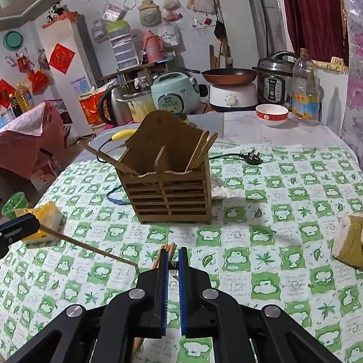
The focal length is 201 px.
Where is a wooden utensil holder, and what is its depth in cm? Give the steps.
Pixel: (170, 188)
Opposite edges: (116, 164), (210, 171)
Span in the image = sqrt((210 - 116)**2 + (171 - 164)**2) = 94 px
True span ~ 14.5 cm
Distance = focal length * true span / span in the image = 201 * 14.5 / 94 = 31.0 cm
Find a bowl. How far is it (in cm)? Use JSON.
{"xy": [272, 115], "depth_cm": 55.9}
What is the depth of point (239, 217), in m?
0.354
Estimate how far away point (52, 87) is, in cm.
217.2
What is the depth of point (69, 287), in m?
0.315
